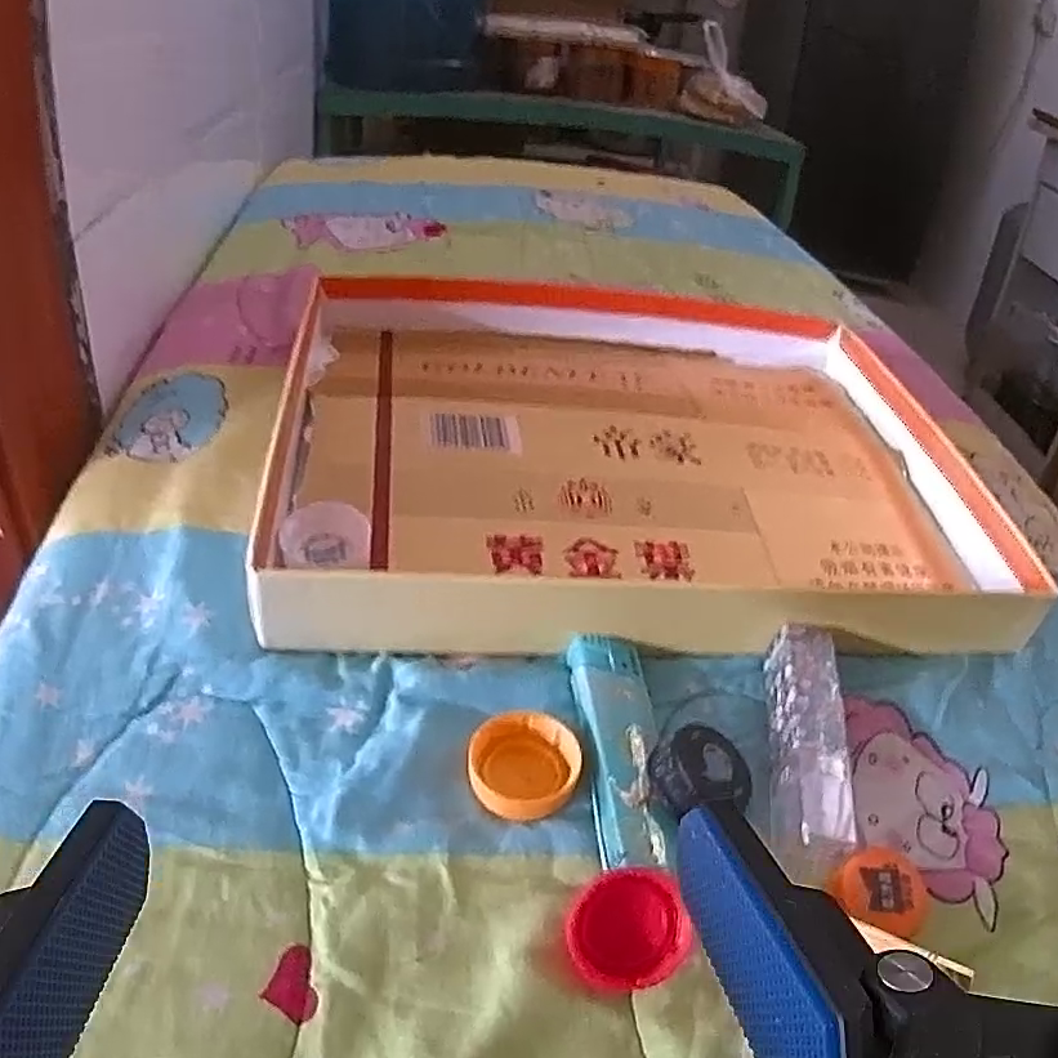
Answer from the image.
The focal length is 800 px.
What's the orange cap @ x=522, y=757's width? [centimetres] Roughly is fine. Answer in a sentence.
To grasp the orange cap @ x=522, y=757, the gripper must open about 3 centimeters.
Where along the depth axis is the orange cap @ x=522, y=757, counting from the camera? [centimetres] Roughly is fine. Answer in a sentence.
The orange cap @ x=522, y=757 has a depth from the camera of 22 centimeters.
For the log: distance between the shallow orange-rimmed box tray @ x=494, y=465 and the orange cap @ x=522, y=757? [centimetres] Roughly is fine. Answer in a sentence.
Going straight from the shallow orange-rimmed box tray @ x=494, y=465 to the orange cap @ x=522, y=757 covers 14 centimeters.
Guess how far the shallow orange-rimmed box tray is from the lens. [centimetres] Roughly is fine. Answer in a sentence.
The estimated depth of the shallow orange-rimmed box tray from the camera is 31 centimeters.
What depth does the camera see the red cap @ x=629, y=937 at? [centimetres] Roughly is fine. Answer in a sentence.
The range from the camera to the red cap @ x=629, y=937 is 18 centimeters.
